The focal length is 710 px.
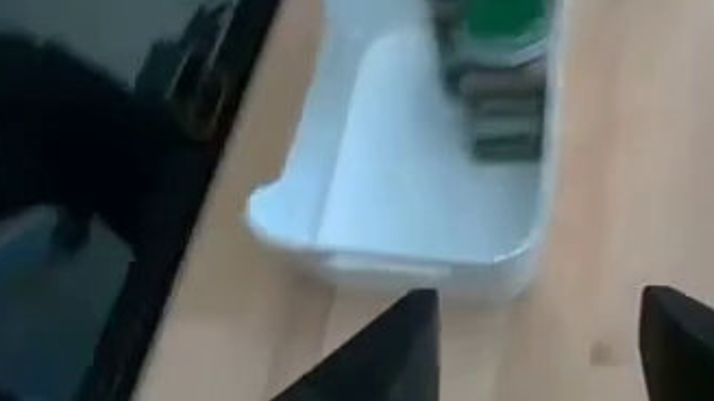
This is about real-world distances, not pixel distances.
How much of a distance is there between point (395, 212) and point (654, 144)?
156 millimetres

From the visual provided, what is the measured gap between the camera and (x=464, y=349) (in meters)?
0.366

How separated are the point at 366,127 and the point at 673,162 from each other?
18.6cm

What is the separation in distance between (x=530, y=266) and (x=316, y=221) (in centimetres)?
13.1

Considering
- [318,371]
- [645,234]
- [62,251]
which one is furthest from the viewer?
[62,251]

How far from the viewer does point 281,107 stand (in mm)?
468

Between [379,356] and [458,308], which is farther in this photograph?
[458,308]

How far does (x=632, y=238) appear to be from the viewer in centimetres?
36.6

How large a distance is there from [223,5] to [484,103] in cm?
24.5

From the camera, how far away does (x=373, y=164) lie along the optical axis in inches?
16.89

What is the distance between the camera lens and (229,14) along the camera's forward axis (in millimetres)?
508

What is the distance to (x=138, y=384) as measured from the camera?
1.332ft

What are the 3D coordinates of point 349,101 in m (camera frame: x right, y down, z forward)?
(-0.003, -0.062, 0.447)

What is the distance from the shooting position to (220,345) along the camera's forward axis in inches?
15.83

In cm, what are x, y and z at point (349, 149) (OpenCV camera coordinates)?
(-0.3, -3.1, 43.7)

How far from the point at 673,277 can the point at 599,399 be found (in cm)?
7.6

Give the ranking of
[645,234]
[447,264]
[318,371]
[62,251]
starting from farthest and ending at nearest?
1. [62,251]
2. [645,234]
3. [447,264]
4. [318,371]

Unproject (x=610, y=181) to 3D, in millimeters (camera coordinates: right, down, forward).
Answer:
(145, -11, 385)

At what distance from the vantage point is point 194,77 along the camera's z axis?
445mm

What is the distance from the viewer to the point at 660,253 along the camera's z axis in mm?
358

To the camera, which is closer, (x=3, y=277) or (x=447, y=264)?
(x=447, y=264)

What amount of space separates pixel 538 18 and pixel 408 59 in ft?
0.505

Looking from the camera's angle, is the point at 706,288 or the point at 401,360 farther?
the point at 706,288
